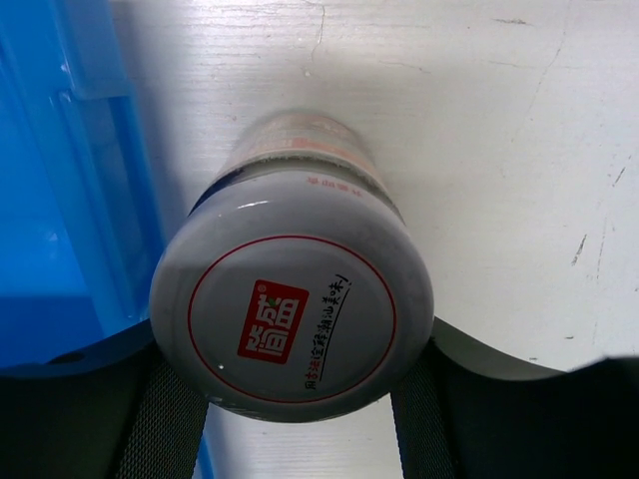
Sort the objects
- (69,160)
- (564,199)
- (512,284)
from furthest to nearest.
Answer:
(512,284), (564,199), (69,160)

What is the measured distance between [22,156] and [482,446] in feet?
0.620

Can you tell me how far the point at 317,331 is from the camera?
0.084 metres

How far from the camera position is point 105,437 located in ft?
0.217

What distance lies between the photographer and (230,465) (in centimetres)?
25.9

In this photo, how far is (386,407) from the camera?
236 millimetres

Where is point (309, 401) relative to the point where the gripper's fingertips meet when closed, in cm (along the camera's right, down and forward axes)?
(0.4, 2.0, -5.7)

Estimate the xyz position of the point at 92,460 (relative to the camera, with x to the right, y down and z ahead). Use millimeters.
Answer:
(-39, 37, 66)

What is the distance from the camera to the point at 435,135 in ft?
0.524

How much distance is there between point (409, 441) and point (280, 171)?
7.7 cm

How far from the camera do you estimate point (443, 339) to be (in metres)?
0.089

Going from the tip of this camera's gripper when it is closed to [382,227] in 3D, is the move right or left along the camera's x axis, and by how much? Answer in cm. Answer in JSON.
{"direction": "right", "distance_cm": 1.9}

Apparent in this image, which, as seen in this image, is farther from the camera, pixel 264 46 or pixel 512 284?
pixel 512 284

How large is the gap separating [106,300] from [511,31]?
17.2 centimetres

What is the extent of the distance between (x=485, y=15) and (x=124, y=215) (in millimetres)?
144

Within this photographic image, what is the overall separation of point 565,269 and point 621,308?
0.045m

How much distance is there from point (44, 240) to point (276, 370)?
0.148 meters

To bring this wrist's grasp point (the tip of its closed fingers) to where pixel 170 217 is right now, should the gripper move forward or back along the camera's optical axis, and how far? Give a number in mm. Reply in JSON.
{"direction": "forward", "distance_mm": 24}

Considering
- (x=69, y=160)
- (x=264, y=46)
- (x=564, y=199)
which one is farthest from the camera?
(x=564, y=199)

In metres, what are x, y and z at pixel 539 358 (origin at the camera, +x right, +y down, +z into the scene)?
(0.125, 0.064, 0.220)

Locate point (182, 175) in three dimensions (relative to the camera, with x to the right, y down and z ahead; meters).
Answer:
(-0.058, -0.030, 0.165)

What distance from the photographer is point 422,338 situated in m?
0.087

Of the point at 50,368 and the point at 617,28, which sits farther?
the point at 617,28

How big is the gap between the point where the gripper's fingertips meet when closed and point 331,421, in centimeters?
13.1

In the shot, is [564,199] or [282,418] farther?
[564,199]

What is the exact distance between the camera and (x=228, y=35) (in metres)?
0.141

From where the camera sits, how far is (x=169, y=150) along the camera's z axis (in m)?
0.160
